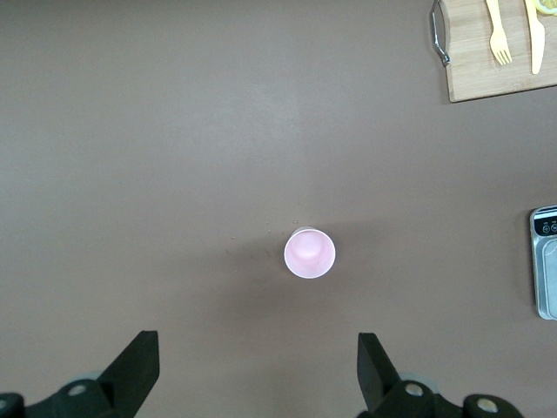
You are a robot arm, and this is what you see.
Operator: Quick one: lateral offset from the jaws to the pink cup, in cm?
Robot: 6.0 right
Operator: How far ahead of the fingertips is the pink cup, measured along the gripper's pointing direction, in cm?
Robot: 42.0
